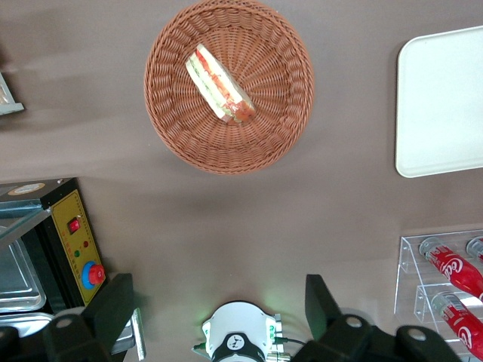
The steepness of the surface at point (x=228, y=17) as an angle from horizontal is 63 deg.
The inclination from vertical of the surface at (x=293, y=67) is 28 deg.
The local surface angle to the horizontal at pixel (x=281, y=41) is 65 deg.
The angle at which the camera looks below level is 70 deg.
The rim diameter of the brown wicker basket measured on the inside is 27.5 centimeters.
